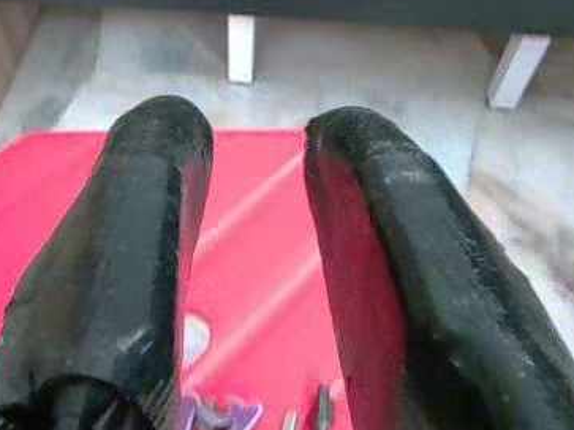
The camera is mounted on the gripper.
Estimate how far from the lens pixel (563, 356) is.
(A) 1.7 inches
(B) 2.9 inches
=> (B)
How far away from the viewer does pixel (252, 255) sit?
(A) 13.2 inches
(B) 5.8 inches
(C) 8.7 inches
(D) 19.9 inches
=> (A)
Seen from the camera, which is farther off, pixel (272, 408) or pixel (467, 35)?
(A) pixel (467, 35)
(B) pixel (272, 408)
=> (A)
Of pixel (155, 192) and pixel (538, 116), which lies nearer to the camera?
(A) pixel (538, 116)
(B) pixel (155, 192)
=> (B)
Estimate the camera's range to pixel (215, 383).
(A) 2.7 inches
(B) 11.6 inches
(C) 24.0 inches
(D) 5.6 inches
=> (B)
